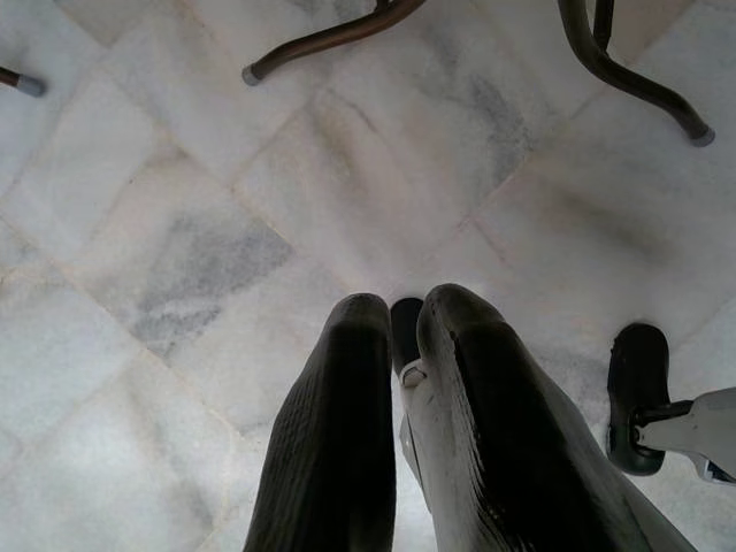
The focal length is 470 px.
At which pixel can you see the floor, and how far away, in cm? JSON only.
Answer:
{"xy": [174, 229], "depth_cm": 68.1}

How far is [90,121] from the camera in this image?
0.698 m

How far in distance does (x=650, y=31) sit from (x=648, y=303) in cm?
37.6

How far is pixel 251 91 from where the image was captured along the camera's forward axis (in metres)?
0.681

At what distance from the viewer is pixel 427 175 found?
2.168 ft

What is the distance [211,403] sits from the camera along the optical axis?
0.668m

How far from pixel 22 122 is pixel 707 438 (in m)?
0.961

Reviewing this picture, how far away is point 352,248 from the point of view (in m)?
0.663

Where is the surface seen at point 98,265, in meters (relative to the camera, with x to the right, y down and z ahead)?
(-0.403, -0.015, 0.687)

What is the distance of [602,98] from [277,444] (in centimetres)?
72.2

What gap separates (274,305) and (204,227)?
0.504 ft

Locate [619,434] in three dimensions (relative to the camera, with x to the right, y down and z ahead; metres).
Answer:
(0.315, 0.202, 0.593)

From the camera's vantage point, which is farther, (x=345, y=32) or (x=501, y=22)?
(x=501, y=22)

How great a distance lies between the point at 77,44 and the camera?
0.705 metres

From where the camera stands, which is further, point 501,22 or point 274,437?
point 501,22

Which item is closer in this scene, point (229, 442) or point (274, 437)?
point (274, 437)

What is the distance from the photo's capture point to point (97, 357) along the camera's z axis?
26.85 inches

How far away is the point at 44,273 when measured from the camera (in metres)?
0.693
